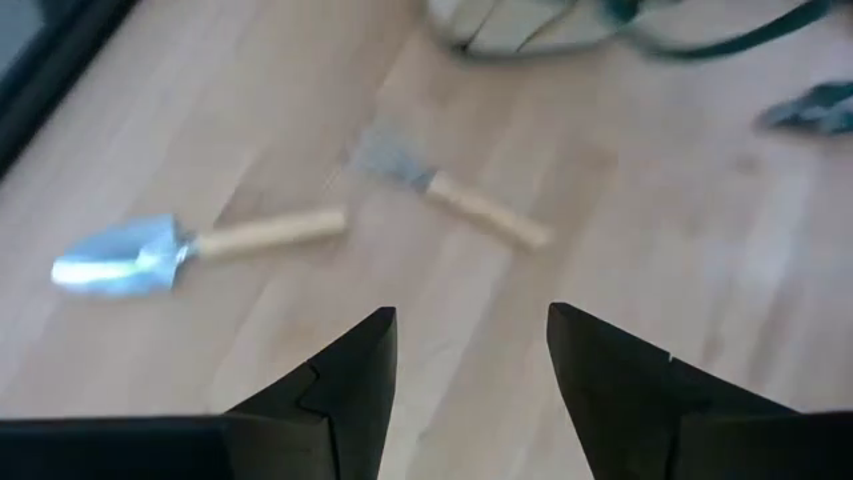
After turning the printed photo 360 degrees, which side of the small rake located at (447,200) is the wooden-handled trowel located at (200,246) on, right or left? Return JSON.
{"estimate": "left"}
Suppose the wooden-handled trowel located at (200,246) stays put and the small rake located at (447,200) gets nudged away from it. Seen from the camera, does the small rake located at (447,200) slide left or right? Return JSON.
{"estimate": "right"}
